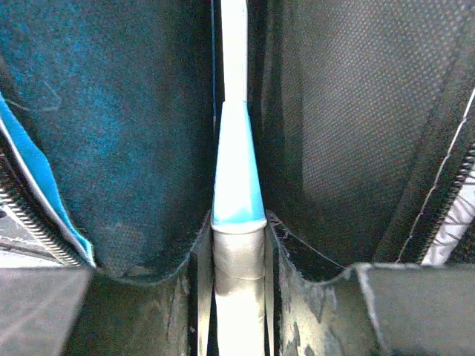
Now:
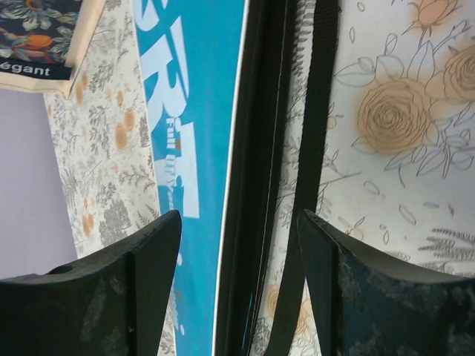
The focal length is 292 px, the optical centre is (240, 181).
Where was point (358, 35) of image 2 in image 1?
out of view
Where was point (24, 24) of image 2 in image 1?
out of view
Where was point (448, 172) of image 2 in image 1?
out of view
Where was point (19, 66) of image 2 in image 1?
out of view
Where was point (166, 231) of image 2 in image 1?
on the gripper
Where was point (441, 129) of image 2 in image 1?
out of view
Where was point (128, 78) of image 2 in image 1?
out of view
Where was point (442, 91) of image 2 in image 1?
out of view
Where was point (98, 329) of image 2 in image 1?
on the gripper
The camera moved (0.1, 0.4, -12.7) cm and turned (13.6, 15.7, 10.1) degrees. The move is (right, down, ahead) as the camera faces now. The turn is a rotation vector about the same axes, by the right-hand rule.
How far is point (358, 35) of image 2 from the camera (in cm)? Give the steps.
Same point in image 1: out of view, so can't triangulate
Depth by eye ≈ 17.2 cm
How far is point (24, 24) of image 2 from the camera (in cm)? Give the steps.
Same point in image 1: out of view, so can't triangulate
Depth by eye ≈ 38.6 cm
